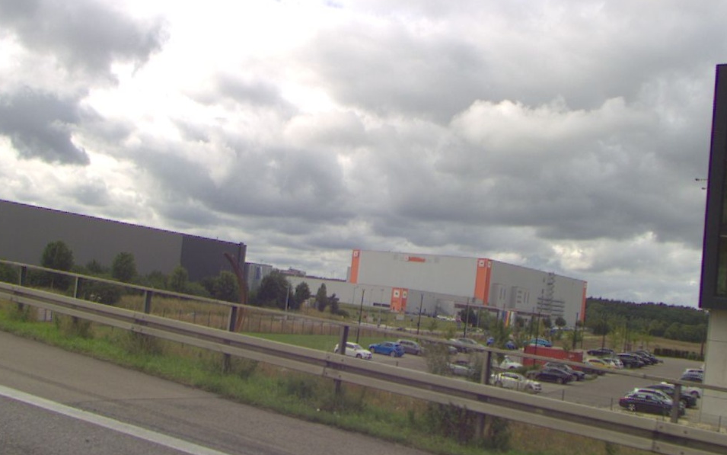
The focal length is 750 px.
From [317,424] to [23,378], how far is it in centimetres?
345

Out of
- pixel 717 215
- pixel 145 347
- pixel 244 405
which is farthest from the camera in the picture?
pixel 717 215

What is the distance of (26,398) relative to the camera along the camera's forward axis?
728cm

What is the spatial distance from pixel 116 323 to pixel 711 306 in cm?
5138

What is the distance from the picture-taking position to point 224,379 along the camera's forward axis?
10.1 meters

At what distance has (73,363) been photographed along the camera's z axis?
10.4m

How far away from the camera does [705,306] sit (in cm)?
5477

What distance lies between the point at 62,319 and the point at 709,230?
50.5 meters

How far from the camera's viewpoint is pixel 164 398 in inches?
333

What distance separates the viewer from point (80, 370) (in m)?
9.74

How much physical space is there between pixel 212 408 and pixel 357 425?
169 cm

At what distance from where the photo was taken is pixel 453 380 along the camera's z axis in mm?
8591

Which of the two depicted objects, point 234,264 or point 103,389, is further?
point 234,264

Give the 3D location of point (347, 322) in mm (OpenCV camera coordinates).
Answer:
(-217, 1173, 9610)

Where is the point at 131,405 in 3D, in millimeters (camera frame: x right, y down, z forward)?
(-2468, 1813, 7736)

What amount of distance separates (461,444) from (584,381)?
72.7 m

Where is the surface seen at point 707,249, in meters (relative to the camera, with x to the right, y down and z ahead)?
(24.09, 1.56, 54.30)

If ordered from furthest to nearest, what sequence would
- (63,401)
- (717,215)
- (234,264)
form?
(234,264) → (717,215) → (63,401)

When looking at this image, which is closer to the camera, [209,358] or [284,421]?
[284,421]

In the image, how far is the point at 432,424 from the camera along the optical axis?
8914mm

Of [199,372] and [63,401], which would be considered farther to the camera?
[199,372]

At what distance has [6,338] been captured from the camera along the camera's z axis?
12.2 m

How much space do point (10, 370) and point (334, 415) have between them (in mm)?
4064
